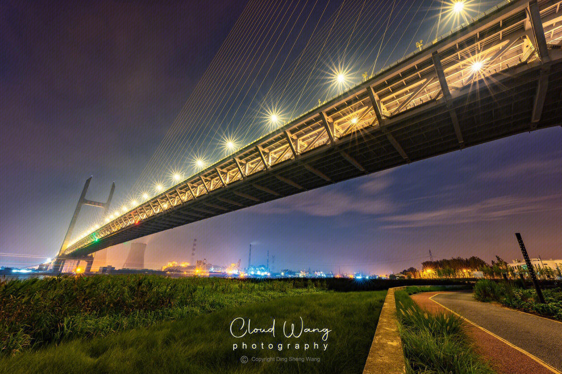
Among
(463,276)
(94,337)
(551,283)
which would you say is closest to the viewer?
(94,337)

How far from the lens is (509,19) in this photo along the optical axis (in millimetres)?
11070

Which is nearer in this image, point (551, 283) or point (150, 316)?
point (150, 316)

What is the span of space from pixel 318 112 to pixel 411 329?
17.3m

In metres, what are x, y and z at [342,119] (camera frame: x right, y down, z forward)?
(5.58, -6.20, 19.09)

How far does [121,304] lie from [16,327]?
2.48 m

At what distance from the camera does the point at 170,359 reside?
122 inches

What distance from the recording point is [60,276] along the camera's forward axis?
6.62 metres

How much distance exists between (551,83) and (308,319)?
64.6 ft

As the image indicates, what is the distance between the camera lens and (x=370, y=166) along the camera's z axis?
2388 cm

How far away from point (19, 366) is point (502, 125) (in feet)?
84.8

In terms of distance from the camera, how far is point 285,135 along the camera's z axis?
21.7 meters

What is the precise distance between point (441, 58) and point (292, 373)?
1806 centimetres

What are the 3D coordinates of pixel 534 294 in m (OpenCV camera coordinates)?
(10.55, 4.47, 8.70)

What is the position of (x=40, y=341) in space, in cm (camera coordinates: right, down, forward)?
(-482, 311, 420)

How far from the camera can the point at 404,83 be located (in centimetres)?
1524

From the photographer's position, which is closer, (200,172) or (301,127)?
(301,127)

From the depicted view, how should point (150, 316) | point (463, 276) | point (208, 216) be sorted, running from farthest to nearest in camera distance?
point (463, 276) > point (208, 216) > point (150, 316)

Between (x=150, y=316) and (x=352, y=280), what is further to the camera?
(x=352, y=280)

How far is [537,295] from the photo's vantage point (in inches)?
324

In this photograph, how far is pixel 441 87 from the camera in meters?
13.7

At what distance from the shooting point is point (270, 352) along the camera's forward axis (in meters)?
3.28

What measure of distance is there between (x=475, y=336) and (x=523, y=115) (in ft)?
62.6
